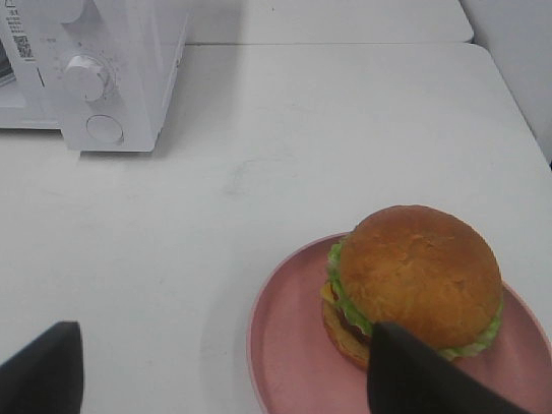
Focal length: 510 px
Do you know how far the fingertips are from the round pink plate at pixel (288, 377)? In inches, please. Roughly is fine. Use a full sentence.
The distance from the fingertips to the round pink plate at pixel (288, 377) is 11 inches.
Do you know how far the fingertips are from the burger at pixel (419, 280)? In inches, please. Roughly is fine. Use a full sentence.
The distance from the fingertips to the burger at pixel (419, 280) is 9 inches.
